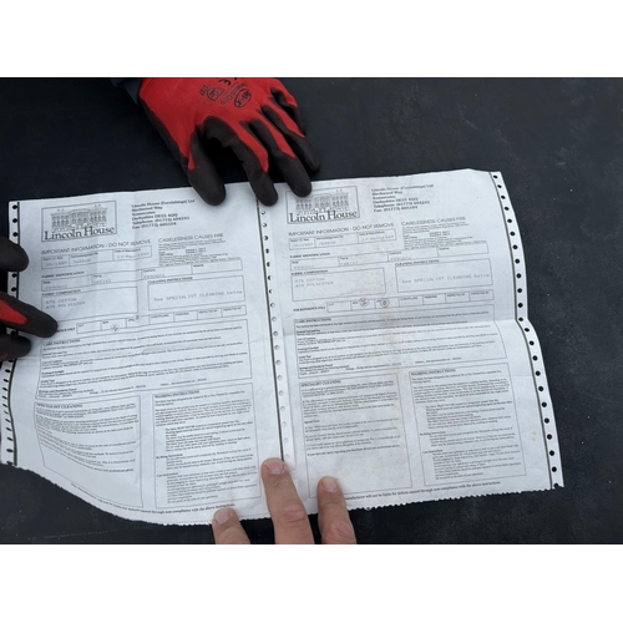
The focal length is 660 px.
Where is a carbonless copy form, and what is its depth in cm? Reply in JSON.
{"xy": [411, 340], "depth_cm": 47.8}
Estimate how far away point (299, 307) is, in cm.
48.1
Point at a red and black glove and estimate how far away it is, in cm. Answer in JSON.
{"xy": [232, 127], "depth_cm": 48.2}
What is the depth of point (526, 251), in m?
0.496
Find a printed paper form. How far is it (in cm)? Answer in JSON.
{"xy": [148, 354], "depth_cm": 47.2}
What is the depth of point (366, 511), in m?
0.464
